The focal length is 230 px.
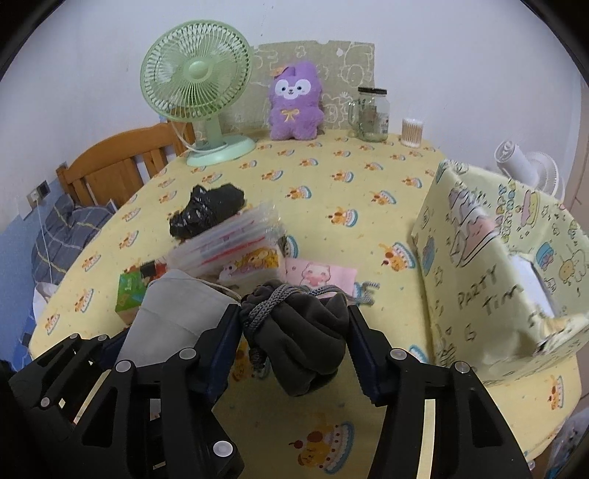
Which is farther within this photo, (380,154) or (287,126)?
(287,126)

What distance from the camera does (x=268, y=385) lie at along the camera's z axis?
0.433ft

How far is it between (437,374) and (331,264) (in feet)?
0.493

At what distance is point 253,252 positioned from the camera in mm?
173

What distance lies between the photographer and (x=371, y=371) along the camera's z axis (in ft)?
0.231

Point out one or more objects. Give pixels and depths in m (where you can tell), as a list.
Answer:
- pink pouch (320,273): 0.188 m
- yellow party box (497,265)
- dark grey drawstring pouch (302,343): 0.092 m
- yellow tablecloth (331,405): 0.119 m

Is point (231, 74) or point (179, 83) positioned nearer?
point (179, 83)

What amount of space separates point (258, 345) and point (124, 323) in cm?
16.5

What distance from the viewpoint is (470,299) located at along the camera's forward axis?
0.092 m

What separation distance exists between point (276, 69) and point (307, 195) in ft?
1.470

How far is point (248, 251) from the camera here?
0.172 meters

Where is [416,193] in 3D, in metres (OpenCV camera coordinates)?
(0.185, -0.089, 0.295)

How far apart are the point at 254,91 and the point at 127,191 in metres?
0.660

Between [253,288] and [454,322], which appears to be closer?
[454,322]

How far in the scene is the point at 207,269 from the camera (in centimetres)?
17.4

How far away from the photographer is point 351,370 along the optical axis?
0.135 m

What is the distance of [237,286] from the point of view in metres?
0.168

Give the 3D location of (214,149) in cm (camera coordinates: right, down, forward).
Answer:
(-17.2, -22.8, 44.3)
